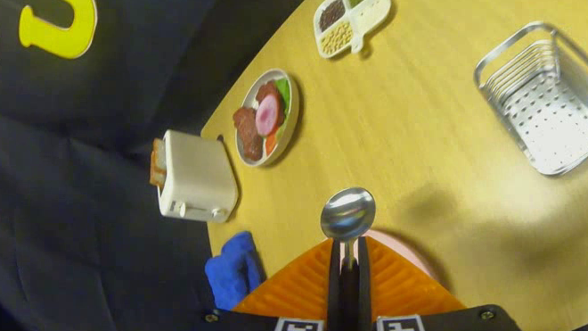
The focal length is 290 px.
> Where along the depth axis is the white toaster @ (194, 177), counting from the camera (metres)? Reply in plain English.
Maybe 0.56 m.
> Where along the depth axis is the blue cloth @ (235, 269), counting from the camera (metres)? Reply in plain English.
Maybe 0.46 m.
> Where along the depth axis is the divided dish @ (351, 13), counting from the camera (metres)? Reply in plain English.
Maybe 0.41 m.
